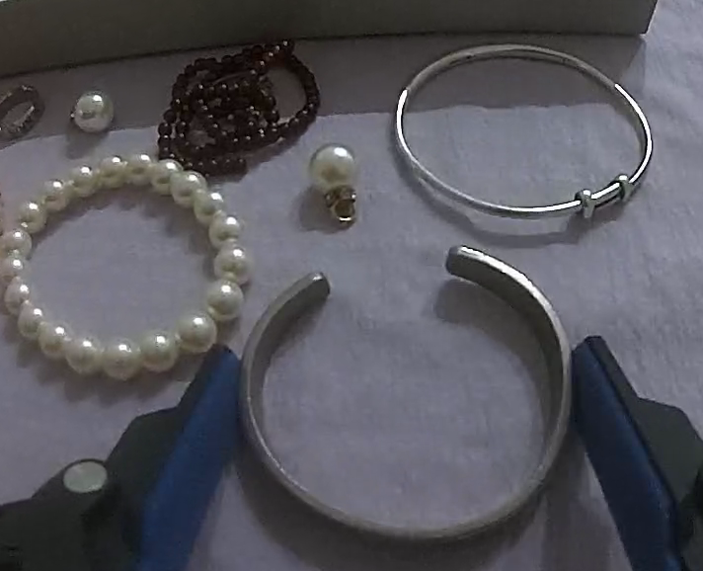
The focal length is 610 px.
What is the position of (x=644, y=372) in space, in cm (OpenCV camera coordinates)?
(6.2, 2.0, 12.0)

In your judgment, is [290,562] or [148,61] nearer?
[290,562]

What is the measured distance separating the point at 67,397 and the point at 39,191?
0.070 m

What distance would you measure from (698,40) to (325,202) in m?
0.143

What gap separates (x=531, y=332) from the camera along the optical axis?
0.128 m

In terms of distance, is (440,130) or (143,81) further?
(143,81)

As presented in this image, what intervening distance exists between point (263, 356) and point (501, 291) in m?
0.054

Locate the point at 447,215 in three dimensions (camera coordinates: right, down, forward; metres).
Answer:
(0.023, -0.017, 0.146)

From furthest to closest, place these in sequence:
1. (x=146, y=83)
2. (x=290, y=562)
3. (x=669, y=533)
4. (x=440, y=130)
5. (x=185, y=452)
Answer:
(x=146, y=83) → (x=440, y=130) → (x=290, y=562) → (x=185, y=452) → (x=669, y=533)

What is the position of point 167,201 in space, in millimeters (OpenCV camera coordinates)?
(-50, -22, 158)

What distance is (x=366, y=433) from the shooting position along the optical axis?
0.121 m

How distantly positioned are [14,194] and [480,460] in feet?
0.499

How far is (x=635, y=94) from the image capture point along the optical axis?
0.162 metres

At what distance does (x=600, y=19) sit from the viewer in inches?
6.68

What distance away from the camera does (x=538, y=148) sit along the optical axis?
15.5cm

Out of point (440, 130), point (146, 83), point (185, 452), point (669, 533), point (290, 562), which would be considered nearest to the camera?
point (669, 533)

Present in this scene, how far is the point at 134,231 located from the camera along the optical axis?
15.4 centimetres

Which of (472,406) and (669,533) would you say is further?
(472,406)

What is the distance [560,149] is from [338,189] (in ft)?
0.201

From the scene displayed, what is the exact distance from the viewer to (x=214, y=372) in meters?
0.113

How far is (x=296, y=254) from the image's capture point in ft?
0.476

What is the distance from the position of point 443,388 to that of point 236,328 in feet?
0.158

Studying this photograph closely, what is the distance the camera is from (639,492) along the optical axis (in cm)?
7.6
